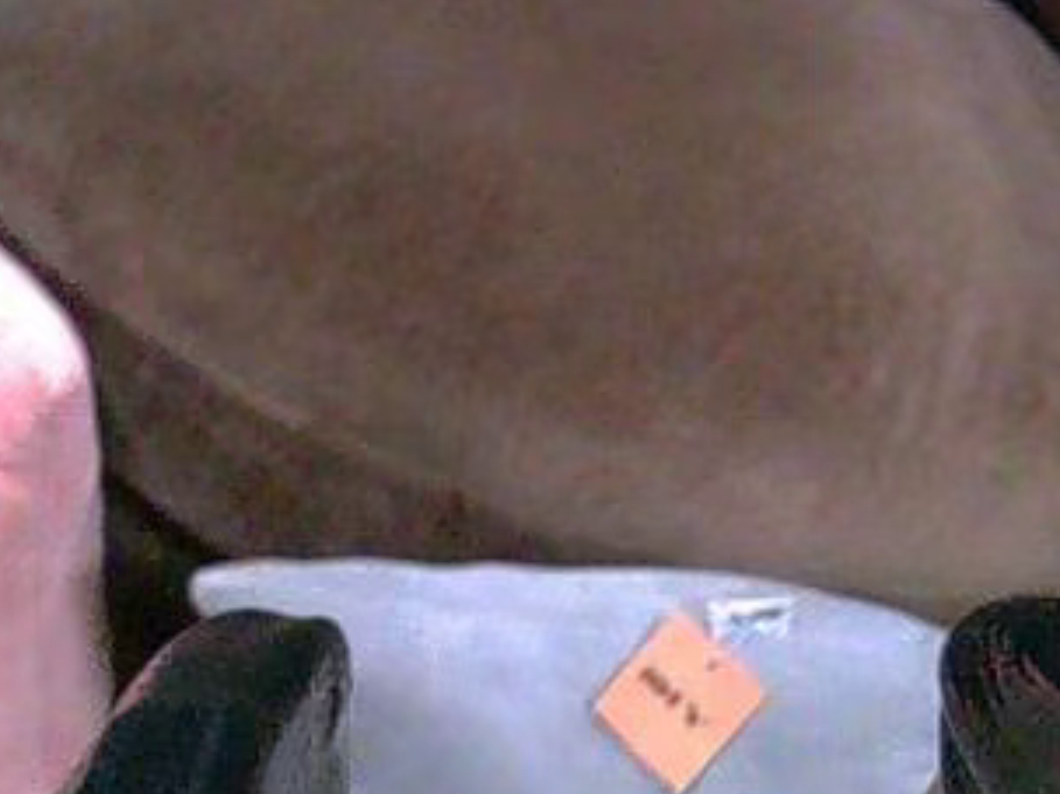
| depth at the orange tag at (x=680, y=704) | 50.0 centimetres. |
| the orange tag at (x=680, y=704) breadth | 4.6 centimetres. |
